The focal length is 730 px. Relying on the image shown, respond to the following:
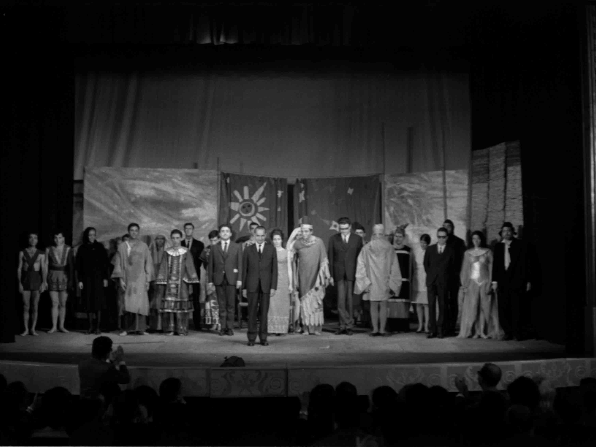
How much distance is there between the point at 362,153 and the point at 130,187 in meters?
3.59

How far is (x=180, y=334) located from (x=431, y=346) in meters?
3.12

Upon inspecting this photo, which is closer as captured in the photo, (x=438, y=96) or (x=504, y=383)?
(x=504, y=383)

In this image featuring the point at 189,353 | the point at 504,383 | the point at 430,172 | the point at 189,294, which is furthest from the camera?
the point at 430,172

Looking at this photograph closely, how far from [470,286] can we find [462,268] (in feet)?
0.85

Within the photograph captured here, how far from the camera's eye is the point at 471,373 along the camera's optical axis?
20.6ft

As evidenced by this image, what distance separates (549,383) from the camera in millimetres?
5527

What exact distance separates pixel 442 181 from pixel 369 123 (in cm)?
148

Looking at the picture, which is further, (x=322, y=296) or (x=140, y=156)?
(x=140, y=156)

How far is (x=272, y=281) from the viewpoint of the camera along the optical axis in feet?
27.0

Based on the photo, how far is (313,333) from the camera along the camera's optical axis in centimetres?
943

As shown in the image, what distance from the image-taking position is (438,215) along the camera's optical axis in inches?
429

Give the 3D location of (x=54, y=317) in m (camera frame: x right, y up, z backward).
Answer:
(-3.09, -1.19, -9.29)

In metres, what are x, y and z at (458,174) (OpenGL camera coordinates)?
(2.39, 0.73, -10.90)

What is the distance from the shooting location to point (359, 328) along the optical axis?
10.1 metres

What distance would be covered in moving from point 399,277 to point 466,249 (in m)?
1.07

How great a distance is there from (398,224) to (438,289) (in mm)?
2284

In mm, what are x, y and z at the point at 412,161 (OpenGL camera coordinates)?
(1776, 965, -11348)

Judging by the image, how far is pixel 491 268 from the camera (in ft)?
28.8

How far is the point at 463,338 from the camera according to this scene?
8.75 metres

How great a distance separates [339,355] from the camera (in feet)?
24.5

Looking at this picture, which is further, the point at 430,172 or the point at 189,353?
the point at 430,172

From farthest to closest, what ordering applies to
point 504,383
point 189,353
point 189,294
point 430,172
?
point 430,172 → point 189,294 → point 189,353 → point 504,383
